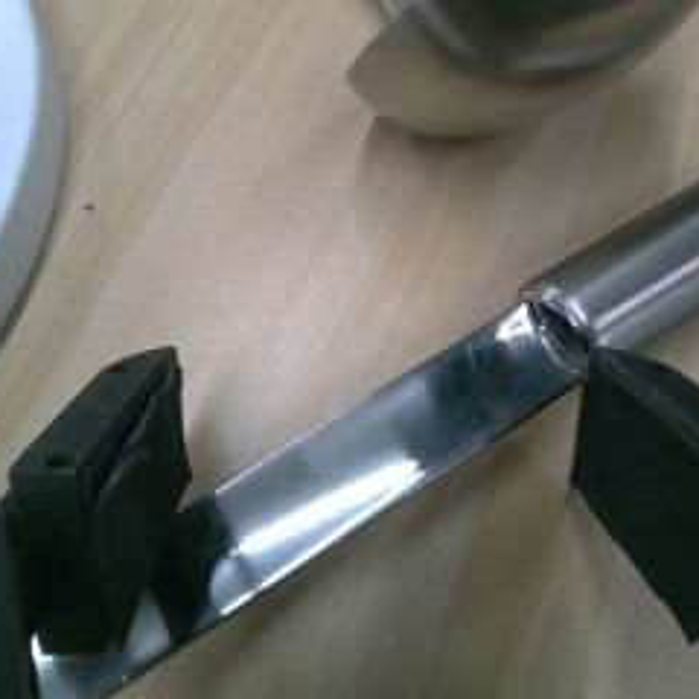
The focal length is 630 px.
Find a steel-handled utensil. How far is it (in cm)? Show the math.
Pixel: (630, 286)
Edge pixels: (461, 339), (515, 422)
Span in pixels = √((515 - 461)² + (422 - 339)²) = 99 px
Actual span ≈ 1.7 cm
Depth = focal length × actual span / span in pixels = 630 × 1.7 / 99 = 10.8 cm
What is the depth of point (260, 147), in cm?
13.6
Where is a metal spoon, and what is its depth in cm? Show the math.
Pixel: (476, 65)
Edge pixels: (350, 68), (630, 68)
Span in pixels = 630 - 350 = 280 px
Actual span ≈ 4.7 cm
Depth = focal length × actual span / span in pixels = 630 × 4.7 / 280 = 10.6 cm
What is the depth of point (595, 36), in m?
0.09
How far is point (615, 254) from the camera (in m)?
0.11
